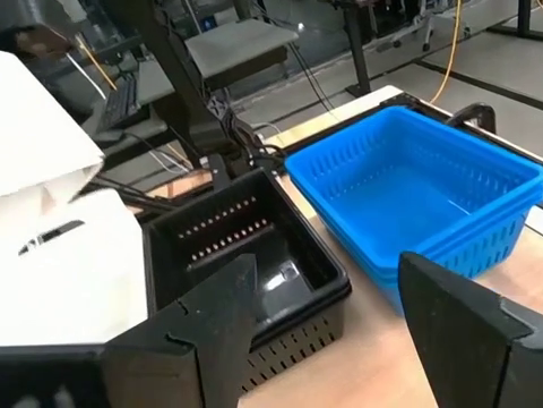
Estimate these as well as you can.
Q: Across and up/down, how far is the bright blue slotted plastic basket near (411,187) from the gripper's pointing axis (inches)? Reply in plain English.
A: The sideways and vertical offset from the gripper's axis to the bright blue slotted plastic basket near (411,187) is 3.5 inches to the right and 1.7 inches down.
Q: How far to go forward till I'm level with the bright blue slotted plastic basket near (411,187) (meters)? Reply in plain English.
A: In the pointing direction, the distance still to close between the jaws and the bright blue slotted plastic basket near (411,187) is 0.208 meters.
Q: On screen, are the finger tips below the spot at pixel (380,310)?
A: No.
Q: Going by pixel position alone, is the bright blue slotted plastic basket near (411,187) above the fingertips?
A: Yes.
